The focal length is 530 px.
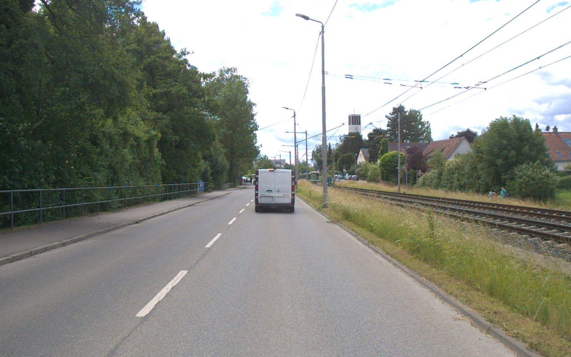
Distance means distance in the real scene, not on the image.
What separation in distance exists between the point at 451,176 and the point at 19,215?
172 feet

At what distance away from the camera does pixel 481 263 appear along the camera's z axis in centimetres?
760

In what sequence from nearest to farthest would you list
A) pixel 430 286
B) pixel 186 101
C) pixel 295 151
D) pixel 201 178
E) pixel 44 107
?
pixel 430 286 → pixel 44 107 → pixel 186 101 → pixel 295 151 → pixel 201 178

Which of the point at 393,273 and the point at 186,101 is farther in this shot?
the point at 186,101

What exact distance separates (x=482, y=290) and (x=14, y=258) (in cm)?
882

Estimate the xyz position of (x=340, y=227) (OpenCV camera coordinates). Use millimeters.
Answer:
(1840, 1545, 17515)

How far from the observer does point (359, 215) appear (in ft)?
56.7

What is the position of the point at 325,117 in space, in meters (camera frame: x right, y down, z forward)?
(1.96, -2.86, 25.96)

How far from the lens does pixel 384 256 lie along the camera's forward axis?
10723mm

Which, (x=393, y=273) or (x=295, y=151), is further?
(x=295, y=151)

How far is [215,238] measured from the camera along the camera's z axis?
13.7 meters

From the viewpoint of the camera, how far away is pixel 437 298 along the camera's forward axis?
22.7 feet

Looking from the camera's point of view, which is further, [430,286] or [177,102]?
[177,102]

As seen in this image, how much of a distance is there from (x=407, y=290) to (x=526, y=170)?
135 ft

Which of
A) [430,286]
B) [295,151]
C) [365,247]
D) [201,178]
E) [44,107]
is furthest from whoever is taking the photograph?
[201,178]

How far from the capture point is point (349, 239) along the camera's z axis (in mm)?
13684

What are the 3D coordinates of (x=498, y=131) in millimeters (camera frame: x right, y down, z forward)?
(19153, -3974, 47021)

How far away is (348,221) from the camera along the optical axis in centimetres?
1875

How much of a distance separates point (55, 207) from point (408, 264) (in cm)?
1421

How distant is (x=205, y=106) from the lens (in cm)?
4768

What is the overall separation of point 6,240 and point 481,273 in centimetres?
1181

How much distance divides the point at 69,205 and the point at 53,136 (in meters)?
2.76

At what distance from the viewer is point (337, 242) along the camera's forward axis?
1286 cm
